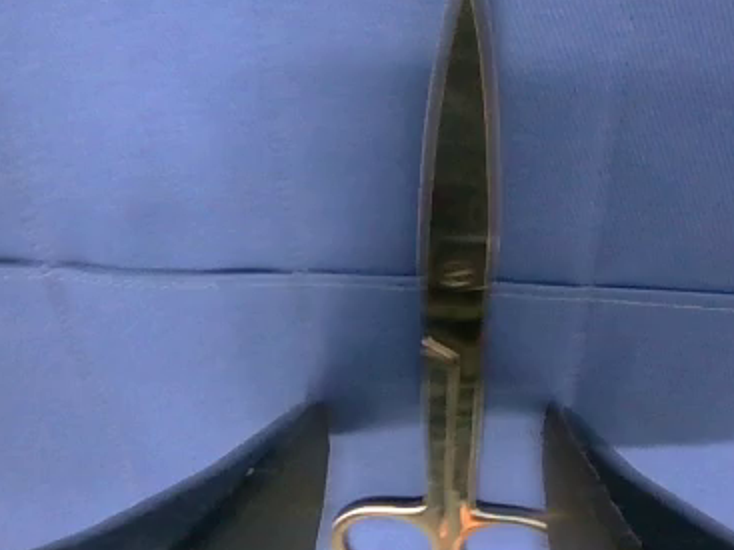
(1) Hey, which is nearer the camera, the spot at 591,181 or the spot at 639,435?
Solution: the spot at 591,181
(2) Guess how far the spot at 585,113 is from the lens.
Solution: ~10.8 cm
(3) Does the gap between the lens and the spot at 25,459 exceed 20 cm? Reply YES or NO.
Solution: NO
